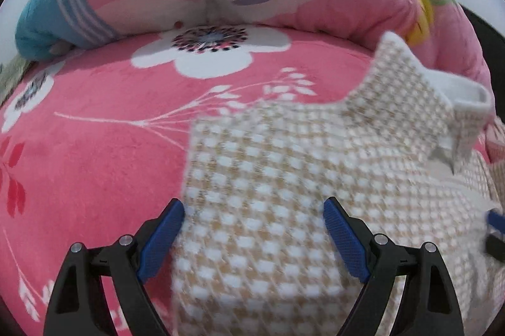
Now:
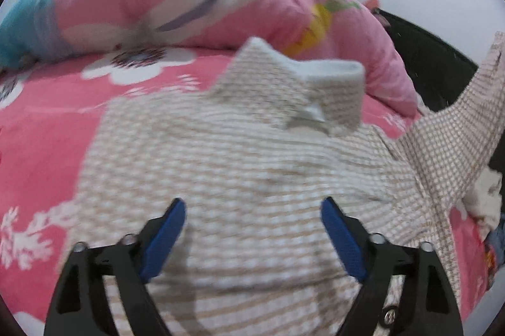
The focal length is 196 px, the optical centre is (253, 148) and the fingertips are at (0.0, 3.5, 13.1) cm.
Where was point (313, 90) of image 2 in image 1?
[455, 119]
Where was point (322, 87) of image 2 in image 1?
[463, 117]
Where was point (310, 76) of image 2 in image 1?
[456, 104]
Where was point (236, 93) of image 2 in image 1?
[382, 114]
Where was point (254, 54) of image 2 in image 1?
[397, 58]
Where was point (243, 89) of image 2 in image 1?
[390, 109]
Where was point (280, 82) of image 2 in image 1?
[425, 103]
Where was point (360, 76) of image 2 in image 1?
[488, 106]
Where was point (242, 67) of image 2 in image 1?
[387, 77]
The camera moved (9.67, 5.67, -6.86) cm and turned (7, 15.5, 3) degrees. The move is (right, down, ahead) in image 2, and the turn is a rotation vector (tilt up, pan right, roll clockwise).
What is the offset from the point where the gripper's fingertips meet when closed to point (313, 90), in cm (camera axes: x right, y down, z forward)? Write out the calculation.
In image 1: (455, 119)
Lens distortion: too large to triangulate
Depth by eye ~ 25.1 cm
Right of the camera ~ 8.2 cm
Down from the camera ~ -8.0 cm
Offset = (right, down, depth) - fingertips = (8.2, -8.0, 25.1) - (0.0, 3.5, 13.1) = (8.2, -11.5, 12.0) cm
Between the fingers? no
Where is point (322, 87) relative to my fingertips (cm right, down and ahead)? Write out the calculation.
In image 1: (463, 117)
Lens distortion: too large to triangulate
Depth by eye ~ 24.7 cm
Right of the camera ~ 9.4 cm
Down from the camera ~ -8.5 cm
Offset = (right, down, depth) - fingertips = (9.4, -8.5, 24.7) - (0.0, 3.5, 13.1) = (9.4, -12.0, 11.6) cm
Between the fingers? no
